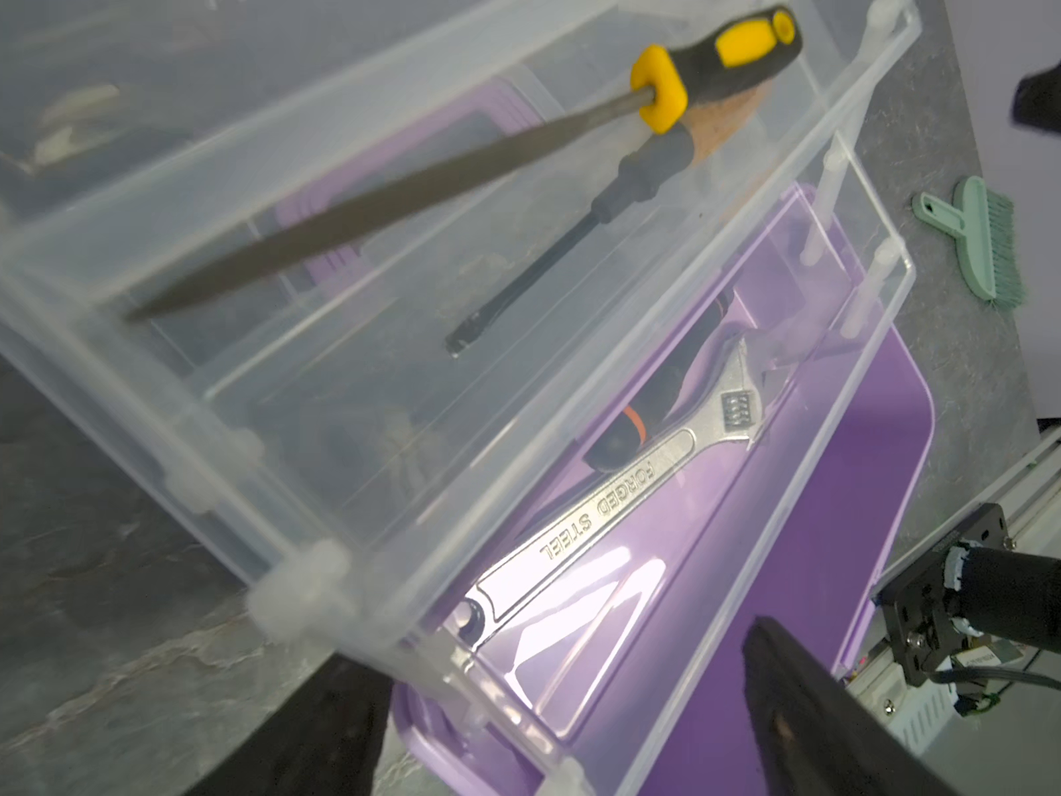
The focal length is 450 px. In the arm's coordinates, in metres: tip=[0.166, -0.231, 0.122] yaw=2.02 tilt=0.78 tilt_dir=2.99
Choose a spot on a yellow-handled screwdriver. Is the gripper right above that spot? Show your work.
Yellow-handled screwdriver: pixel (750, 48)
Where the gripper would land: (432, 555)
Gap right in the image ≈ 0.048 m
Gap up in the image ≈ 0.139 m
Image right, in the arm's axes = (cos(yaw), sin(yaw)) = (cos(2.02), sin(2.02)) = (-0.434, 0.901)
Image up, in the arm's axes = (-sin(yaw), cos(yaw)) = (-0.901, -0.434)
Move = gap right × image right + gap up × image up = 0.048 × (-0.434, 0.901) + 0.139 × (-0.901, -0.434) = (-0.146, -0.017) m
Goal = tip + move = (0.166, -0.231) + (-0.146, -0.017) = (0.020, -0.248) m
Distance to move = √((-0.146)² + (-0.017)²) = 0.147 m
Lined up (within 0.02 m)? 0.147 ≥ 0.02, so no
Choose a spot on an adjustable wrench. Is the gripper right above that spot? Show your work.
Adjustable wrench: pixel (729, 416)
Where the gripper would land: (432, 555)
Gap right in the image ≈ 0.178 m
Gap up in the image ≈ 0.062 m
Image right, in the arm's axes = (cos(yaw), sin(yaw)) = (cos(2.02), sin(2.02)) = (-0.434, 0.901)
Image up, in the arm's axes = (-sin(yaw), cos(yaw)) = (-0.901, -0.434)
Move = gap right × image right + gap up × image up = 0.178 × (-0.434, 0.901) + 0.062 × (-0.901, -0.434) = (-0.133, 0.133) m
Goal = tip + move = (0.166, -0.231) + (-0.133, 0.133) = (0.033, -0.098) m
Distance to move = √((-0.133)² + 0.133²) = 0.188 m
Lined up (within 0.02 m)? 0.188 ≥ 0.02, so no
